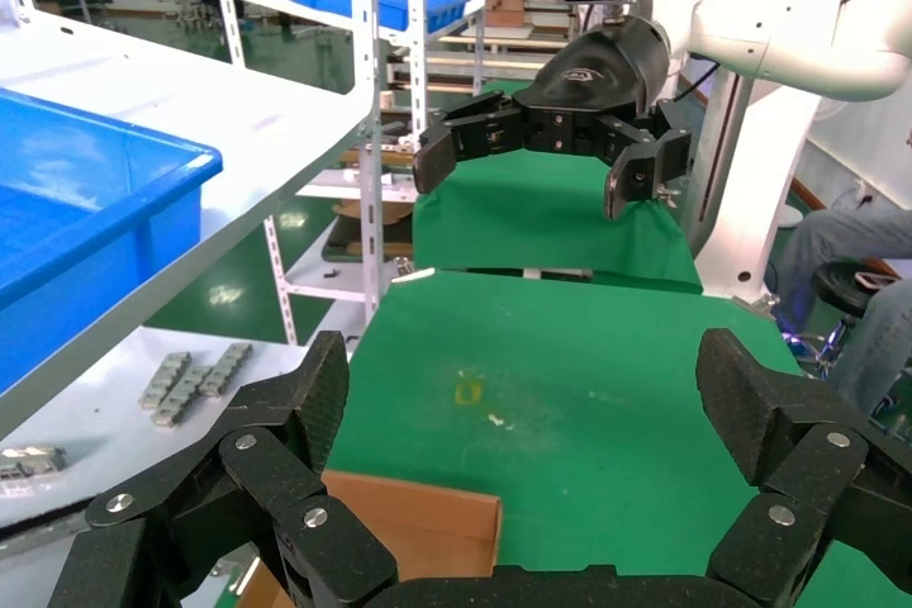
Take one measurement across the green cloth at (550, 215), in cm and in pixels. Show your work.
True size: about 63.7 cm
Opposite edges: (417, 203), (678, 228)
Apparent size = sqrt((678 - 417)^2 + (228 - 203)^2) = 262 px
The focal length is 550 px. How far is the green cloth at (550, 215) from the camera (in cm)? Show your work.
Distance = focal length * true size / apparent size = 550 * 63.7 / 262 = 133.7 cm
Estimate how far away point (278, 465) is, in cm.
9.9
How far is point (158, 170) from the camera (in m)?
0.363
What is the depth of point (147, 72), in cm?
60.9
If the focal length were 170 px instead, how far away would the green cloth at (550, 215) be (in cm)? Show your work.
Distance = focal length * true size / apparent size = 170 * 63.7 / 262 = 41.3 cm
